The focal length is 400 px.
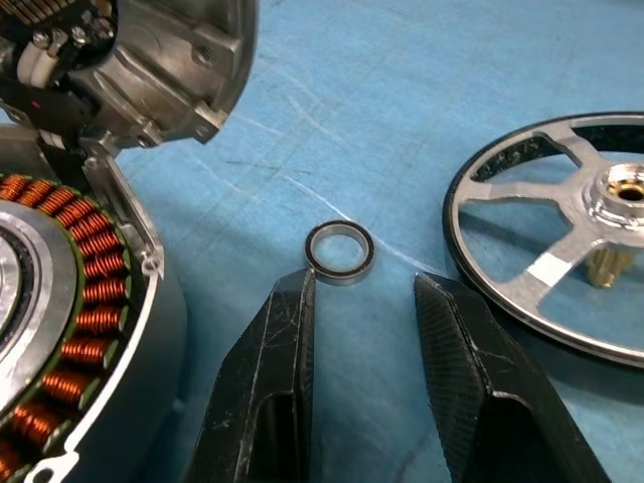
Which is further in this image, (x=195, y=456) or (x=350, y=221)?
(x=350, y=221)

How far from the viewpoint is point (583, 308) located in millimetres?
105

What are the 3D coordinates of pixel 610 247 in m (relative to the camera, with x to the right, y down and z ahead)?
(0.069, 0.001, 0.092)

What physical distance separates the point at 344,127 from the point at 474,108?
0.058m

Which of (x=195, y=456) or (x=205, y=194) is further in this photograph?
(x=205, y=194)

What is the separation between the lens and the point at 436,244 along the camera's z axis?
123mm

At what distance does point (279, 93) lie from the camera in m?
0.181

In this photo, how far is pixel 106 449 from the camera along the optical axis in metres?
0.071

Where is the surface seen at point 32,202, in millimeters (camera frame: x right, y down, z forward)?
(-65, -9, 89)

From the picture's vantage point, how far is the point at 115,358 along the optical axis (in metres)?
0.074

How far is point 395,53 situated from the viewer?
0.203 metres

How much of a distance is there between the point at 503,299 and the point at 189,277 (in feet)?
0.279

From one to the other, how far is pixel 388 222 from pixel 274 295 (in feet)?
0.195

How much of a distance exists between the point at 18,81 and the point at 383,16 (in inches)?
8.23

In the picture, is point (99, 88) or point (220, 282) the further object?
point (220, 282)

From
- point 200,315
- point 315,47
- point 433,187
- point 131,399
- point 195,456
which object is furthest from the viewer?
point 315,47

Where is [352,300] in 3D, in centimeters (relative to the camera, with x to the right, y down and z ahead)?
(1.0, 1.6, 11.1)

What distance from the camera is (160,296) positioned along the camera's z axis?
0.083 metres

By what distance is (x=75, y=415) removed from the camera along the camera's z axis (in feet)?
0.222

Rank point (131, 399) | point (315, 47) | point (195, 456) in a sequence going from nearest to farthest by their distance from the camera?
point (195, 456)
point (131, 399)
point (315, 47)

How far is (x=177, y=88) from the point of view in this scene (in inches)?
3.04

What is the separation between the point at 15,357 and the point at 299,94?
0.148m

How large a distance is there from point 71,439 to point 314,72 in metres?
0.175
